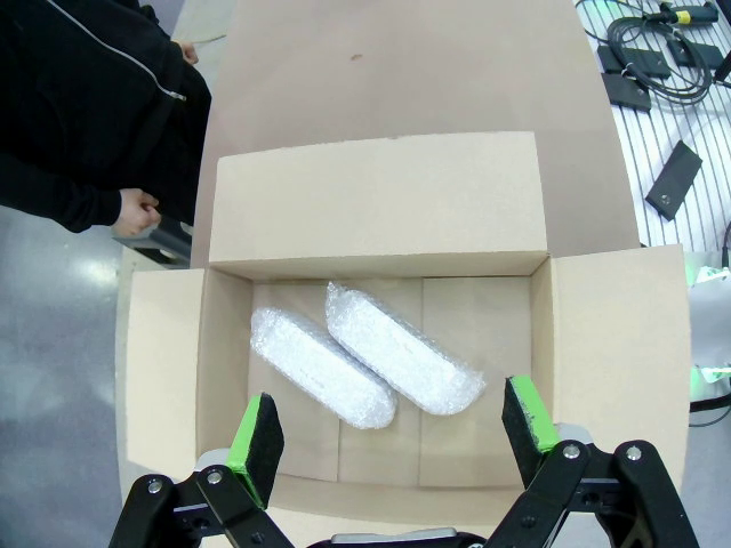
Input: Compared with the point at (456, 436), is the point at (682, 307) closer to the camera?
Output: yes
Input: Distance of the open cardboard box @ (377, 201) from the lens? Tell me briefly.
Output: Approximately 39.1 centimeters.
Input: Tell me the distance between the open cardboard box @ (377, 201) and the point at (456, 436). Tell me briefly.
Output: Best guess: 27.2 centimeters.
